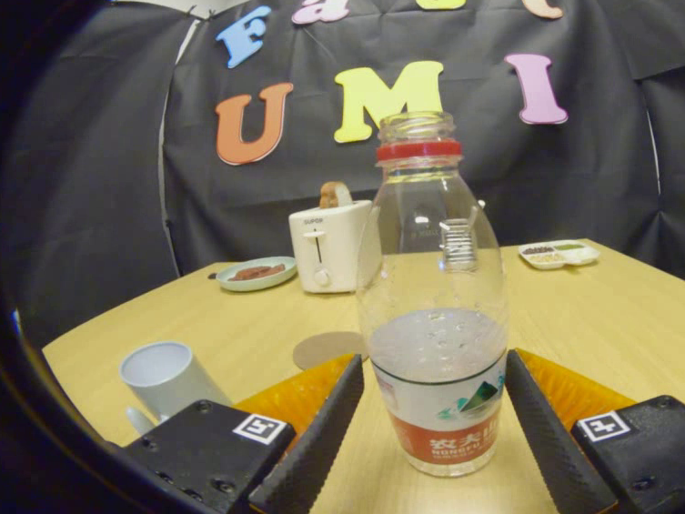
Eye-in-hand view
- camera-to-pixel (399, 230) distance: 0.107m
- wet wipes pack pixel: No wet wipes pack visible
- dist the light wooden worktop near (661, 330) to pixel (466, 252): 0.327m
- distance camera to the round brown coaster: 0.331m
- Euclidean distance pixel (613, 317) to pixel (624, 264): 0.237m
